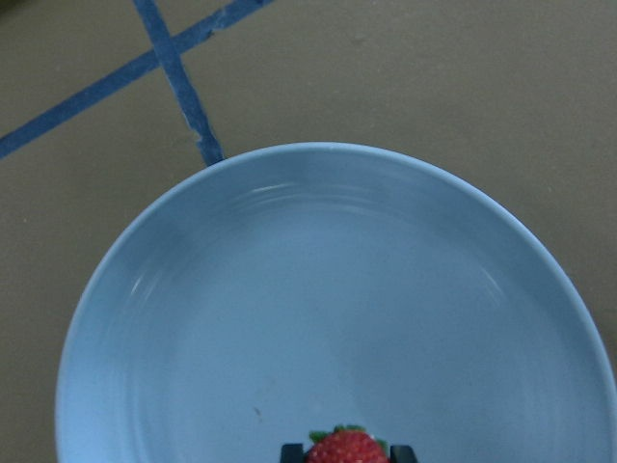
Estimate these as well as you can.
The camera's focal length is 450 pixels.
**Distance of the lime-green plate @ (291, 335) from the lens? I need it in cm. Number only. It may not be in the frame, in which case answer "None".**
None

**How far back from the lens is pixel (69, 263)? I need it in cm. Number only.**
20.8

